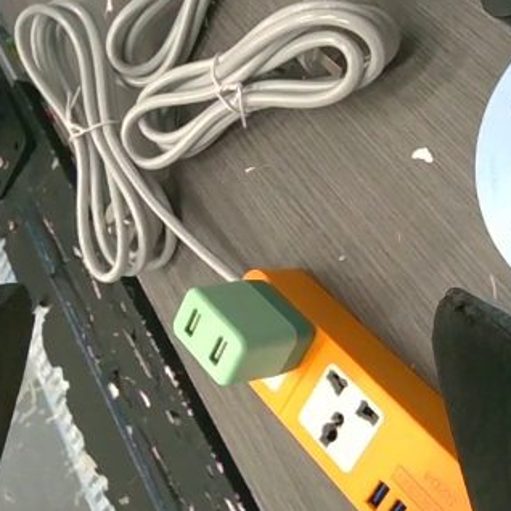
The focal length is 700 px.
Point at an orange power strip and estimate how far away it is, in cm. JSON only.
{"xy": [360, 410], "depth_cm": 28.5}
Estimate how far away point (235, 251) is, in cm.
38.6
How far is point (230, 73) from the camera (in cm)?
33.7
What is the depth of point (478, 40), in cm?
28.9
